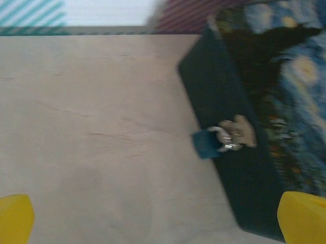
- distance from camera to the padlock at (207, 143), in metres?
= 0.208
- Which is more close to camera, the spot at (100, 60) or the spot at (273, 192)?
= spot at (273, 192)
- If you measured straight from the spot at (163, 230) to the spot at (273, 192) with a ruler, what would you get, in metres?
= 0.089
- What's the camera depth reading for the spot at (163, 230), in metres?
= 0.199
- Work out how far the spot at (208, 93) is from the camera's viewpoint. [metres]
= 0.200
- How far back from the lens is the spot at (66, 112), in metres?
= 0.196
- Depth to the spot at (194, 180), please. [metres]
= 0.217
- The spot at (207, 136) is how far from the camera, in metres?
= 0.208
